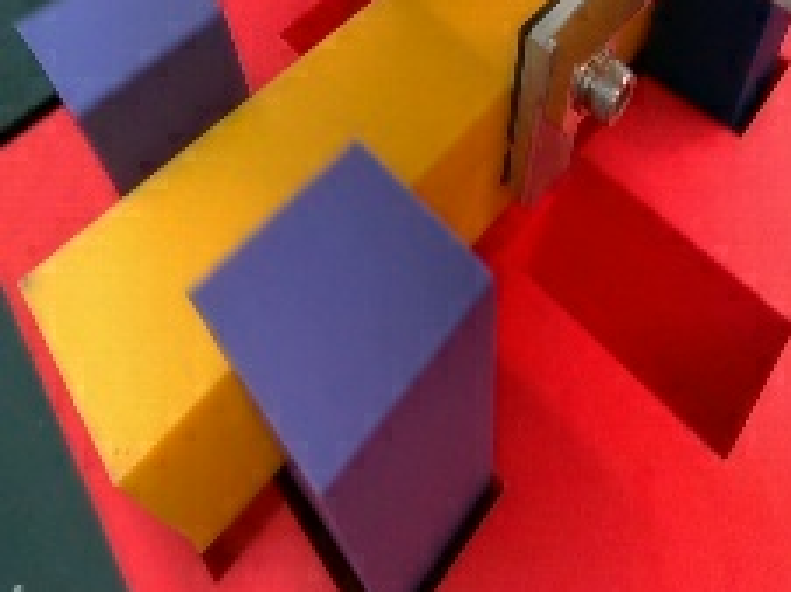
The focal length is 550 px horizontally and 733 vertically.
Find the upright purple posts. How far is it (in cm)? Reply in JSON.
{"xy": [351, 348], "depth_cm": 6.7}
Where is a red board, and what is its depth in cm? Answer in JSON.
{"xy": [614, 558], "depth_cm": 10.5}
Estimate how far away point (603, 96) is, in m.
0.105
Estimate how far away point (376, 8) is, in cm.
12.6
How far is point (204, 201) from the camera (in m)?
0.100
